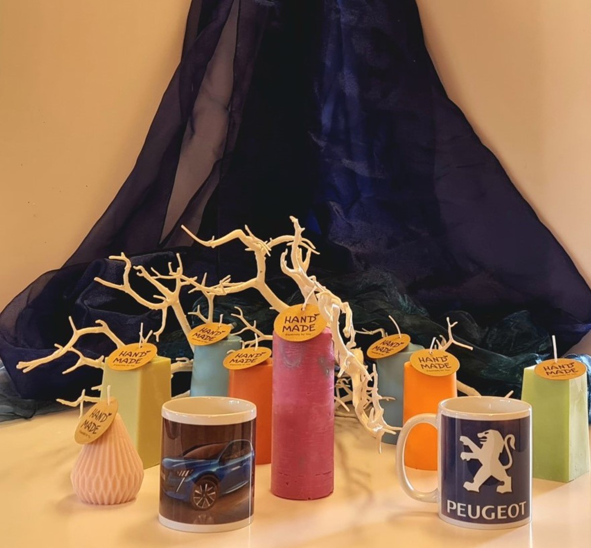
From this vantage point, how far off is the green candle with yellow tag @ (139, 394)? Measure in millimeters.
1122 millimeters.
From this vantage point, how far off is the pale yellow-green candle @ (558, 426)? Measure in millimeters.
1107 millimeters.
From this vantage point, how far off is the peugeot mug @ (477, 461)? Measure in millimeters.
960 millimeters.
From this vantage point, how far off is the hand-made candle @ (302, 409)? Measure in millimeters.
1036 millimeters.
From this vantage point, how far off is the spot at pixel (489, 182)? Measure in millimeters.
1529 millimeters.
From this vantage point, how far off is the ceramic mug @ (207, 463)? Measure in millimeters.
948 millimeters.
